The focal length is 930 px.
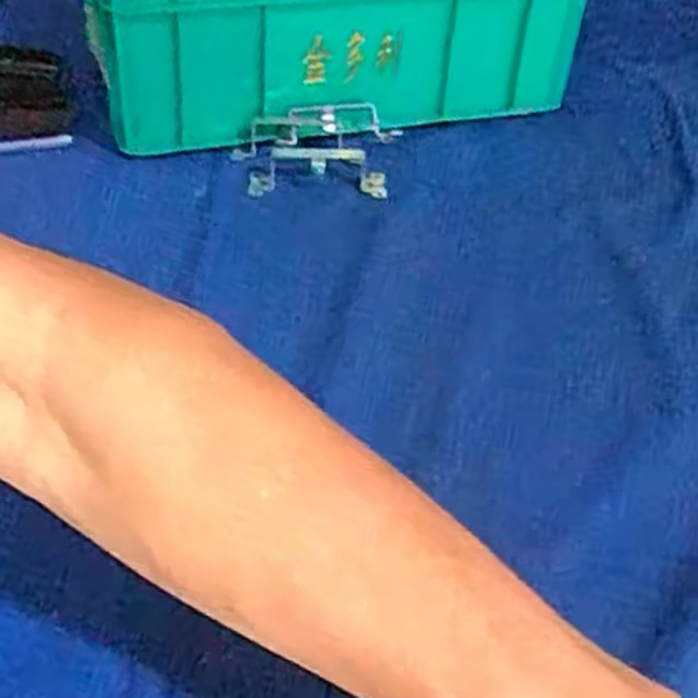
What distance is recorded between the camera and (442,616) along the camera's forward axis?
269 mm

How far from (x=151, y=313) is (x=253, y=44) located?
470 mm

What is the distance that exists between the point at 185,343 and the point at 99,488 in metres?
0.052

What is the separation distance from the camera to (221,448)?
0.915 feet

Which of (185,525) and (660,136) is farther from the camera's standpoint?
(660,136)

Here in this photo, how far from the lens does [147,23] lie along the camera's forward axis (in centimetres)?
66.9

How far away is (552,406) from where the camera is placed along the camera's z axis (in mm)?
705

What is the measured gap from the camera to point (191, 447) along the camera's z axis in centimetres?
28.0

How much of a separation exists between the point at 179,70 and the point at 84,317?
0.463 metres

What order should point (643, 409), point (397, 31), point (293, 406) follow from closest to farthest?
point (293, 406) → point (643, 409) → point (397, 31)

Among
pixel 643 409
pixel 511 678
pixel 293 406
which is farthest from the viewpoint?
pixel 643 409

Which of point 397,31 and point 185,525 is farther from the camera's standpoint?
point 397,31

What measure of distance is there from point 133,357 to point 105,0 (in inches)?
18.82

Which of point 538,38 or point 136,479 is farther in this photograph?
point 538,38

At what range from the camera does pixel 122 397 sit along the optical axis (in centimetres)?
28.3

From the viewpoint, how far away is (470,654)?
10.49 inches

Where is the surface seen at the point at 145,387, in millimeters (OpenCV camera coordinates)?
(-62, 12, 282)

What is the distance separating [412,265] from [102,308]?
0.482 metres

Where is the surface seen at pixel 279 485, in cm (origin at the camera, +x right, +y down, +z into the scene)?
(-2.1, 4.0, 27.7)

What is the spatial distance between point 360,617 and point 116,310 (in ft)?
0.396

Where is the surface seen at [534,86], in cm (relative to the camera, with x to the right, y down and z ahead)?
(16.3, -23.1, 81.2)

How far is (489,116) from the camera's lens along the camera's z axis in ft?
2.664

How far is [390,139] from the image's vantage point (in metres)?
0.780
